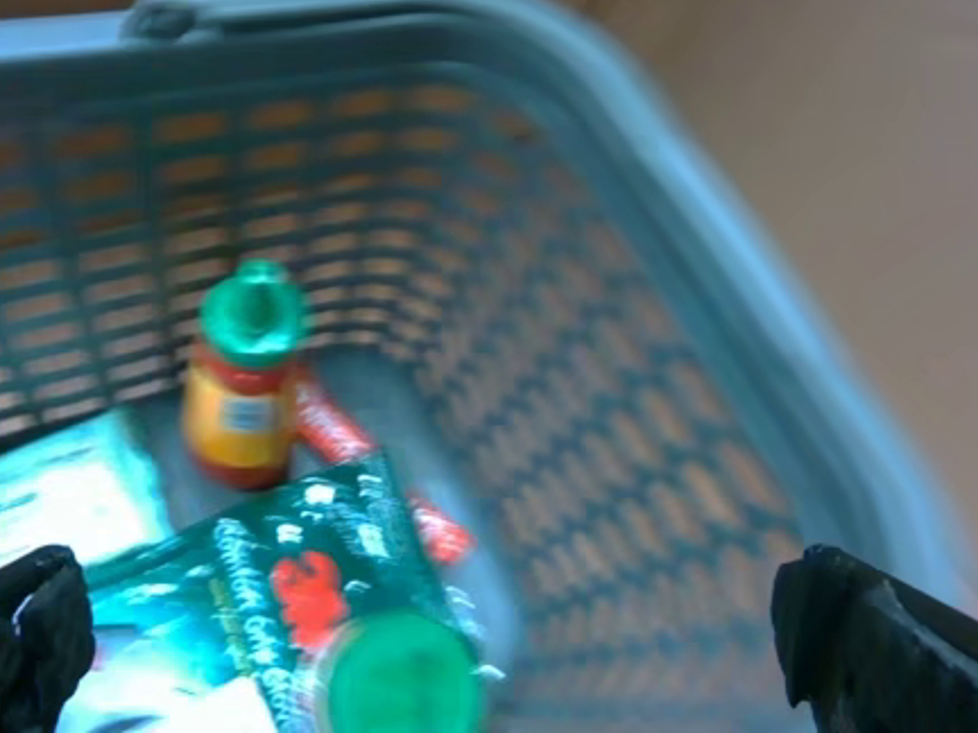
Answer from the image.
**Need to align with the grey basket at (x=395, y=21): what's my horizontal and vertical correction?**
1.8 cm to the left / 5.5 cm up.

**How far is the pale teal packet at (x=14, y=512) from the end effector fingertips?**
Roughly 34.9 cm.

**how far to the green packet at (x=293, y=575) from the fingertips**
Roughly 31.8 cm.

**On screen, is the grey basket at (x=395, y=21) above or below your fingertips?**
Above.

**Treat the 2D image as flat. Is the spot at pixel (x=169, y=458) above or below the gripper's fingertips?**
Above.

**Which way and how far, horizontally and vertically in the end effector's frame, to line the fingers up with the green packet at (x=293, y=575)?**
7.9 cm to the left / 21.6 cm down.

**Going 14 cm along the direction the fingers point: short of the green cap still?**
Yep.

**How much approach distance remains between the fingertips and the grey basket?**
Roughly 22.2 cm.

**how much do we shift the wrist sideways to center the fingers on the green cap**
8.4 cm to the left.

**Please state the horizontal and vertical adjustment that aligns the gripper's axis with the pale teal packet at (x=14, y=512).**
21.4 cm to the left / 17.1 cm down.

